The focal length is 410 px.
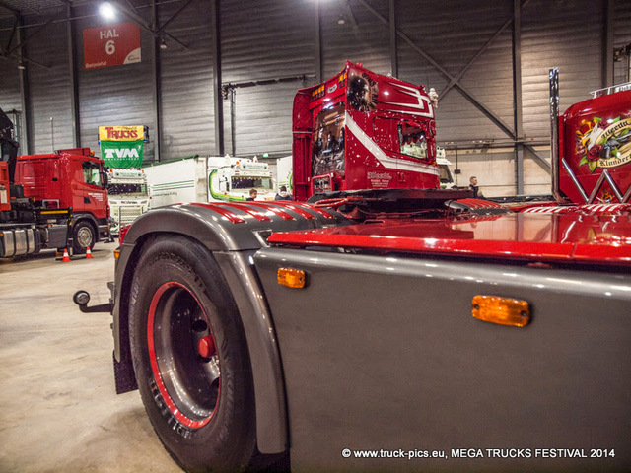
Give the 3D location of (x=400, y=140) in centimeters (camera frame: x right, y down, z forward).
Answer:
(114, -129, 545)

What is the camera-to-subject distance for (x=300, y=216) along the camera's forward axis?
1710 mm

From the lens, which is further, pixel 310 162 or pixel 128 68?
pixel 128 68

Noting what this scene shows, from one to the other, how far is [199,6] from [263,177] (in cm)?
828

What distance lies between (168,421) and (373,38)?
52.1ft

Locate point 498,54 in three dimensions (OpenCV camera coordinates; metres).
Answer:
(6.39, -6.35, 14.24)

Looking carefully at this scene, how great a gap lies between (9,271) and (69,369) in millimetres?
6310

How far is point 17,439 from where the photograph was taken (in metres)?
1.98

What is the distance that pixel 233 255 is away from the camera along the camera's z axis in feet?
4.47

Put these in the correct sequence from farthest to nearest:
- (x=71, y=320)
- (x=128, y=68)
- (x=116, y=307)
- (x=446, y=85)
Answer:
(x=128, y=68)
(x=446, y=85)
(x=71, y=320)
(x=116, y=307)

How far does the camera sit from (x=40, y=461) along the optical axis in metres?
1.81

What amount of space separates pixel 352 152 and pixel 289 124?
1153cm

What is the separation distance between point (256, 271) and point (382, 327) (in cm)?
49

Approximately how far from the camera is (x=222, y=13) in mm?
16531

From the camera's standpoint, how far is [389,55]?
14914 mm

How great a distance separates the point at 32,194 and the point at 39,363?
31.1 ft

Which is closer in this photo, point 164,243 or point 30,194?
point 164,243

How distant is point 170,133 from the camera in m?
17.2

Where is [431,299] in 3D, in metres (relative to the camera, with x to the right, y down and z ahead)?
(0.26, 0.14, 0.92)

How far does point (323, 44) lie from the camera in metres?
15.5

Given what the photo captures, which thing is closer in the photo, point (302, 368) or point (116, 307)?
point (302, 368)

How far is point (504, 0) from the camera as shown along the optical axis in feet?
46.3

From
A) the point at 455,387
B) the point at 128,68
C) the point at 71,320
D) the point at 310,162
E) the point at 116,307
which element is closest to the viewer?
the point at 455,387
